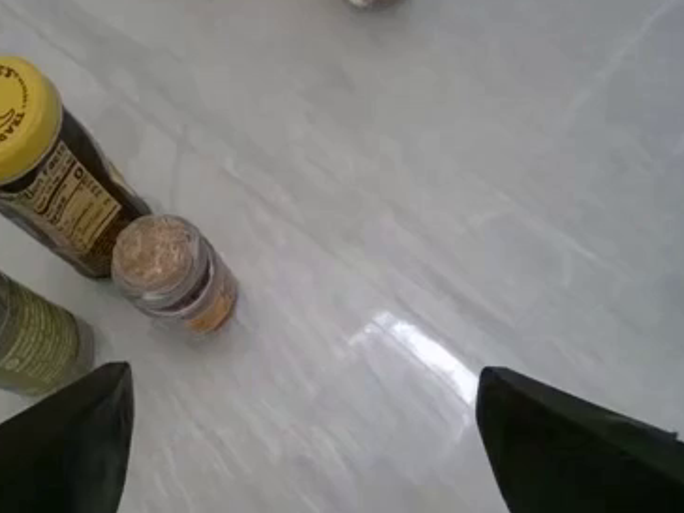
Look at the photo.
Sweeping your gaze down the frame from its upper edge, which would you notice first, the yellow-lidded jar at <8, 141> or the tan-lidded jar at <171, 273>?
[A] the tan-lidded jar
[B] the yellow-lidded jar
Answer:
[B] the yellow-lidded jar
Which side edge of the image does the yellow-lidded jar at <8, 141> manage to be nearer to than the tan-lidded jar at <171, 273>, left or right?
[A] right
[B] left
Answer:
[B] left
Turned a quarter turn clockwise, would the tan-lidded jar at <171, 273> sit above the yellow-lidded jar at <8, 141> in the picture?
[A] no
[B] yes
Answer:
[A] no
